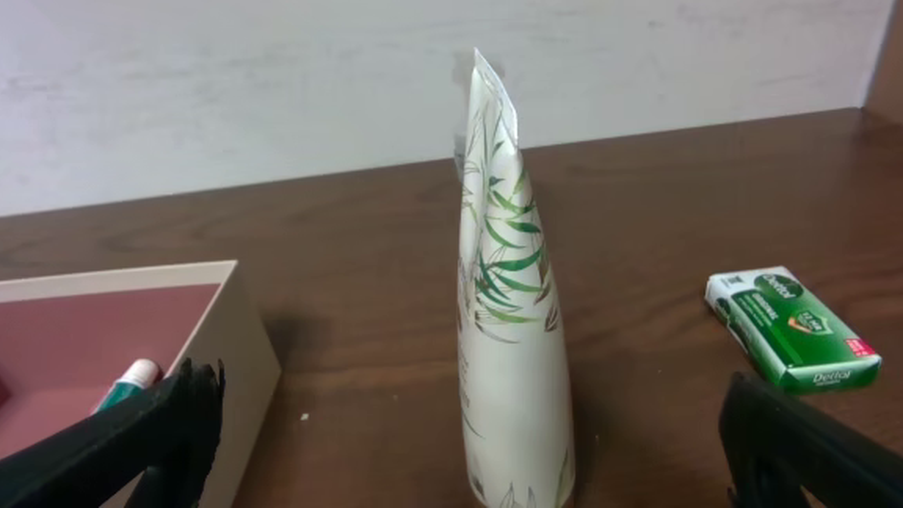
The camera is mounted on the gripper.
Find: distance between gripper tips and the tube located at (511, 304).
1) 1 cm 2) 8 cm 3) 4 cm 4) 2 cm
2
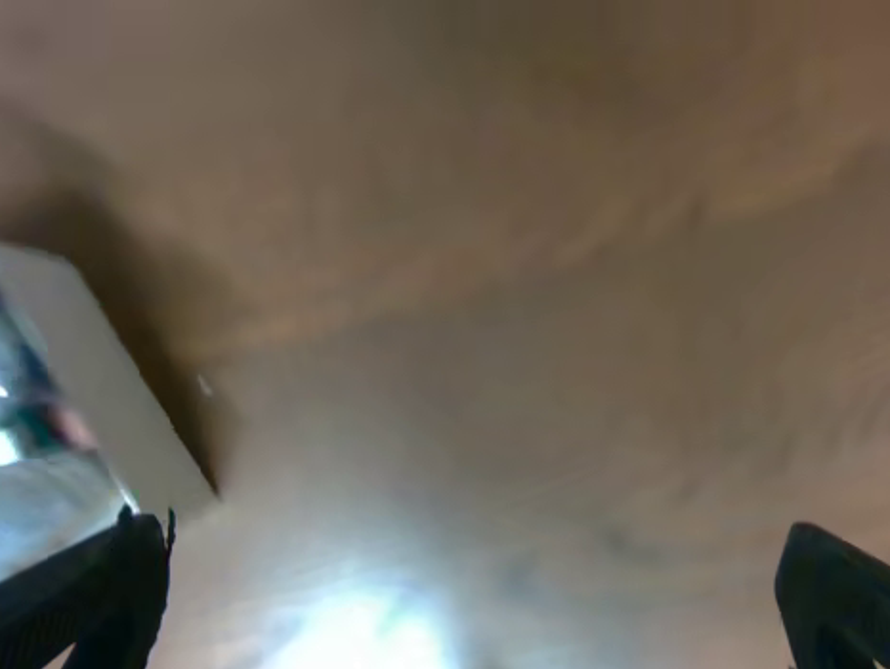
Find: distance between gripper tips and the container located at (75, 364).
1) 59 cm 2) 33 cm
2
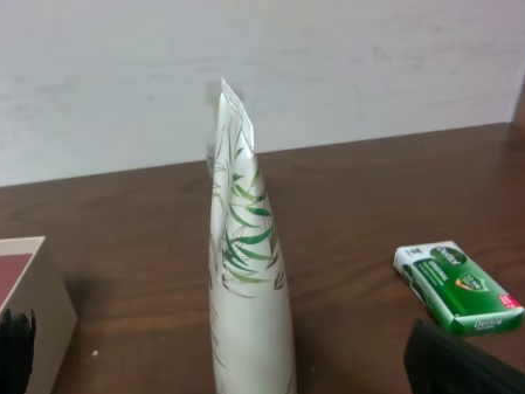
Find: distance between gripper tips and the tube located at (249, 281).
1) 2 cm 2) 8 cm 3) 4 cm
2
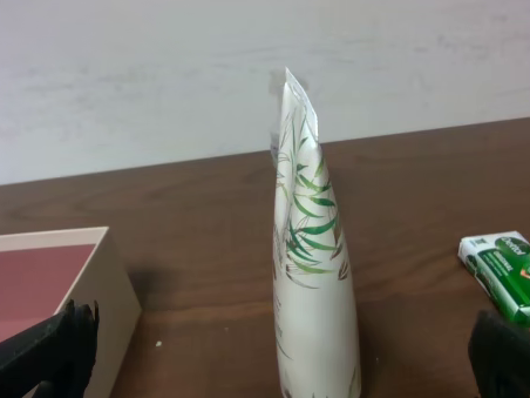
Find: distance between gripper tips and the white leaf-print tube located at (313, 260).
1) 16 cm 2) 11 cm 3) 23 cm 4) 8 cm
4
